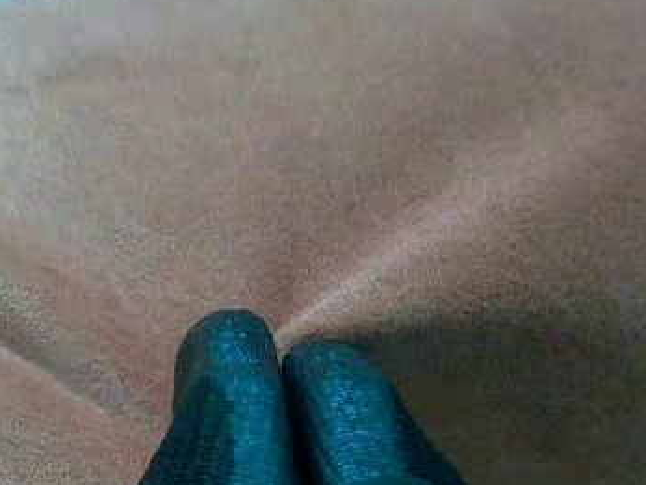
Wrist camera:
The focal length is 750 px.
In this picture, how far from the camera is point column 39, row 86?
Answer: Looks like 5.8 inches.
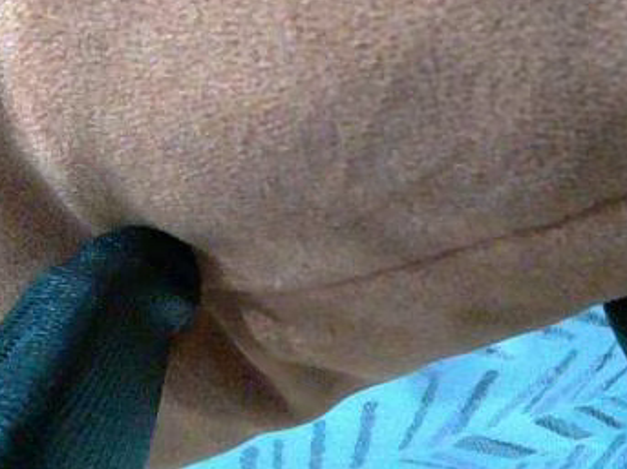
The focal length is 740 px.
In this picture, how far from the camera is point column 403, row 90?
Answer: Looks like 2.4 inches.
